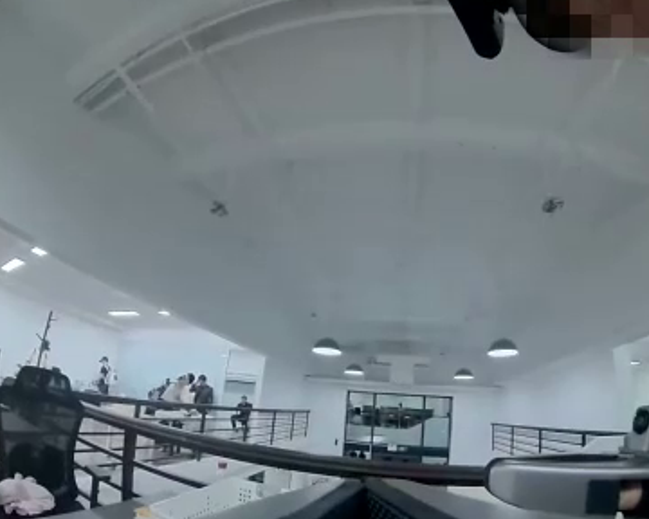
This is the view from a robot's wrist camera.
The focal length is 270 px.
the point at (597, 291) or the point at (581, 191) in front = point at (581, 191)
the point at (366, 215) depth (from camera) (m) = 3.33
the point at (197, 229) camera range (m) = 3.52
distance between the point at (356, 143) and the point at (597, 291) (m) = 3.54
